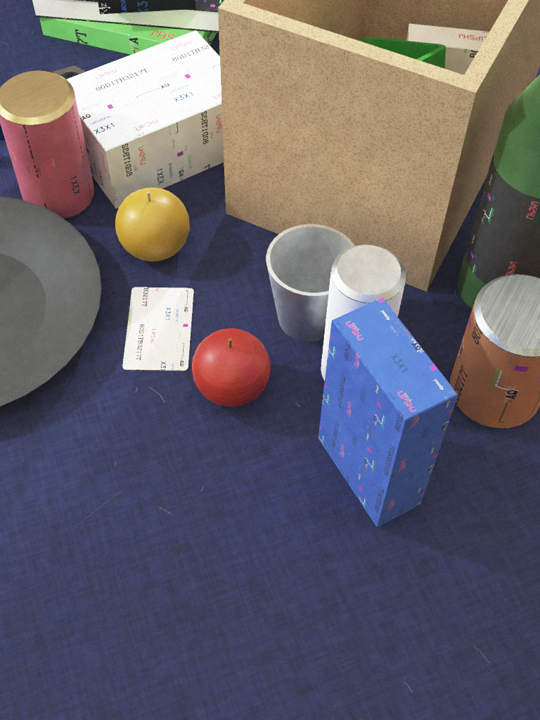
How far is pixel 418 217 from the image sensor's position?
754 millimetres

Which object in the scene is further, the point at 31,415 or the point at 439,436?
the point at 31,415

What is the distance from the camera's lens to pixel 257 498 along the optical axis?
2.321ft

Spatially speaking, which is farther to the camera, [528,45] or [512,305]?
[528,45]

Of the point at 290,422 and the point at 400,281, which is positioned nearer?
the point at 400,281

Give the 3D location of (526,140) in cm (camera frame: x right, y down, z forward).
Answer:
(17.9, -15.3, 65.1)

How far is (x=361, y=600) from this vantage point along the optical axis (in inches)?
26.16

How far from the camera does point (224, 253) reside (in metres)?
0.841

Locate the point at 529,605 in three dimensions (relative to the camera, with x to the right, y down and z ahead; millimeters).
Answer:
(185, 175, 664)

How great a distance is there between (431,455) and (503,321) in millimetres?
113

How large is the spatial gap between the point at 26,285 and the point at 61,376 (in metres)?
0.101

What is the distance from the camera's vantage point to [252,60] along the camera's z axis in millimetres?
709

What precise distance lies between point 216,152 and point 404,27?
0.834 ft

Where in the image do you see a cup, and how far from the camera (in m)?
(304, 271), 0.793 m

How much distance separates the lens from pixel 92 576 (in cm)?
67.1

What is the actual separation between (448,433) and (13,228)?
423mm

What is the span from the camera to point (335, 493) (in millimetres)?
710

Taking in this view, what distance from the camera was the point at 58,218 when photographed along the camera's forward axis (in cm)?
83.1
